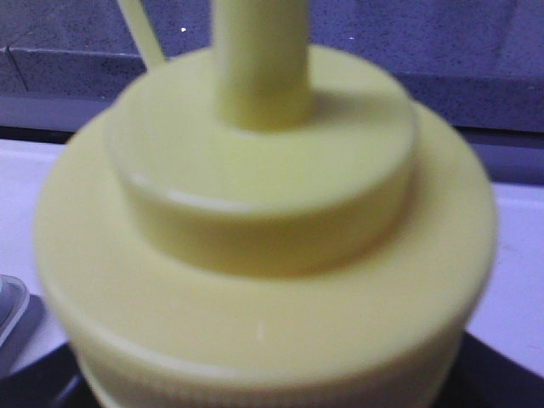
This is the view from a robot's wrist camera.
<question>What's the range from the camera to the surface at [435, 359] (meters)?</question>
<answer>0.056</answer>
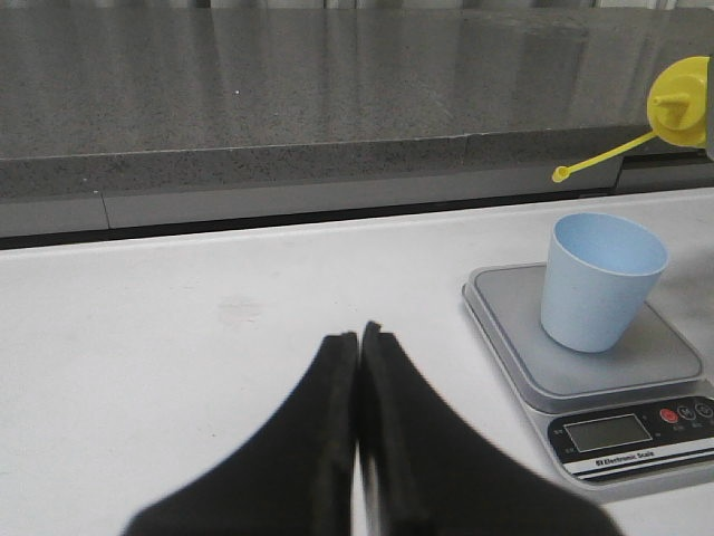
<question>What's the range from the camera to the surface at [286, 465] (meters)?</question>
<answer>0.065</answer>
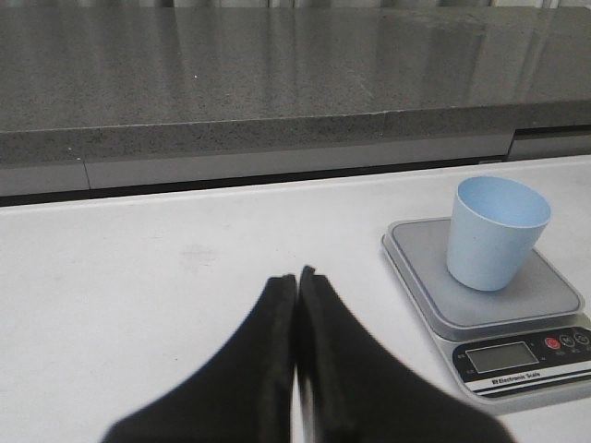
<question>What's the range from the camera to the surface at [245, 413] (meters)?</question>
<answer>0.061</answer>
